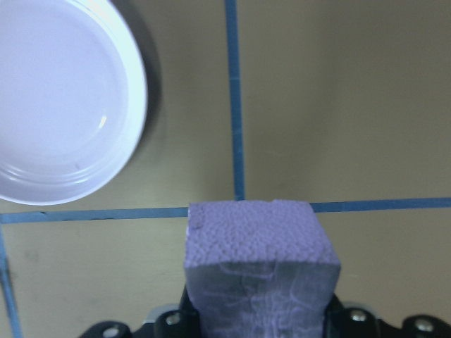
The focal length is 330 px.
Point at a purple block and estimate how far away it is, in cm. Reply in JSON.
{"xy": [257, 264], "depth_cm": 11.5}
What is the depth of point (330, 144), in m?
0.30
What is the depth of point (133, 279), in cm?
32.5
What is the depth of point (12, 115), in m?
0.29
